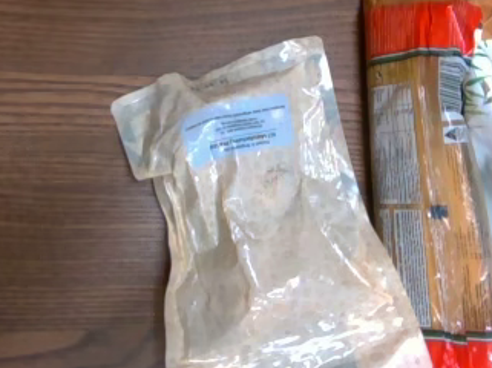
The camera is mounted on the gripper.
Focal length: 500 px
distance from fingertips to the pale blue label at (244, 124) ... 22.1 centimetres
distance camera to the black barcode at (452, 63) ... 31.3 centimetres
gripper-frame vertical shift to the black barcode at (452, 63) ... 2.2 centimetres down
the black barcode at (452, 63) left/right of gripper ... Right
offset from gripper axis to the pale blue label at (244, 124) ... 0.4 centimetres to the right and 5.6 centimetres down
